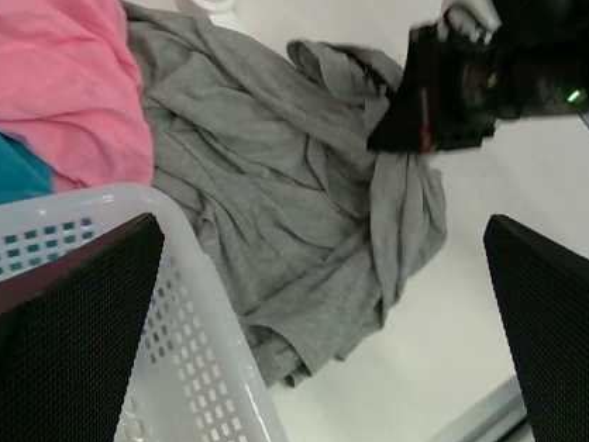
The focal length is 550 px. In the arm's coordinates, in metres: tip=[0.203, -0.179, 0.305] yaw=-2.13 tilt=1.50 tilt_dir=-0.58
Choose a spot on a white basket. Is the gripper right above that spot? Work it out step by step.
White basket: pixel (202, 430)
Spot straight below the gripper: (160, 419)
Gap right in the picture ≈ 0.021 m
Gap up in the picture ≈ -0.011 m
Picture right, in the arm's axes = (cos(yaw), sin(yaw)) = (cos(-2.13), sin(-2.13)) = (-0.531, -0.848)
Picture up, in the arm's axes = (-sin(yaw), cos(yaw)) = (0.848, -0.531)
Move = gap right × picture right + gap up × picture up = 0.021 × (-0.531, -0.848) + (-0.011) × (0.848, -0.531) = (-0.020, -0.012) m
Target = tip + move = (0.203, -0.179) + (-0.020, -0.012) = (0.183, -0.191) m
Distance to move = √((-0.020)² + (-0.012)²) = 0.023 m
Lined up (within 0.02 m)? 0.023 ≥ 0.02, so no
